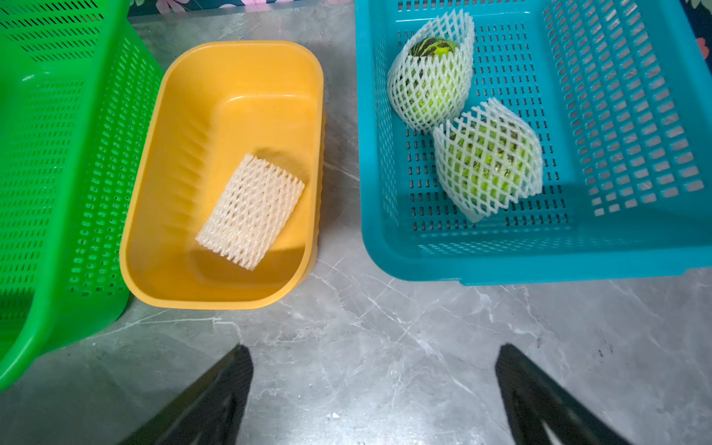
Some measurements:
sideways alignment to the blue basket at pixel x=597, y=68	23 cm right
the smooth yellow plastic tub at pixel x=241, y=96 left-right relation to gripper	left
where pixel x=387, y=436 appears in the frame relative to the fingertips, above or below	below
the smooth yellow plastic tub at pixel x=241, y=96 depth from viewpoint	31 cm
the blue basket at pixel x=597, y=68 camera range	25 cm
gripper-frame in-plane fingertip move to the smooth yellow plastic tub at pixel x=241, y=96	16 cm left and 7 cm up
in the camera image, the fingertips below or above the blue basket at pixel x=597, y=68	below
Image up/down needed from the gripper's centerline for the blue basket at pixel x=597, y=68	up
